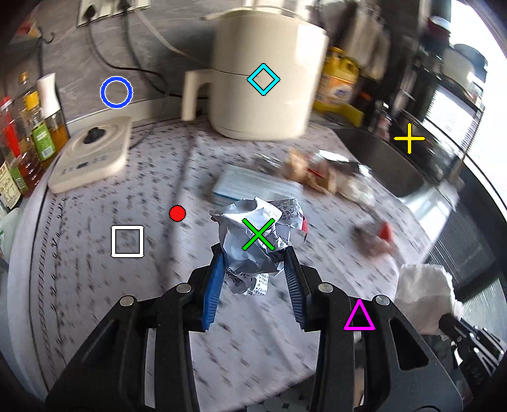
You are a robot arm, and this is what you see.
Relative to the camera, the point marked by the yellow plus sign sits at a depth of 49.0 cm.
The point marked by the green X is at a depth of 10.7 cm.
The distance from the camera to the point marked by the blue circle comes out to 33.8 cm.
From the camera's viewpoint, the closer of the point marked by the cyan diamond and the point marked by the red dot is the point marked by the red dot.
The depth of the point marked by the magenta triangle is 6.1 cm.
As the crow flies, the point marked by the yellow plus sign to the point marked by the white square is 80.6 cm.
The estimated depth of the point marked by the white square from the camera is 19.5 cm.
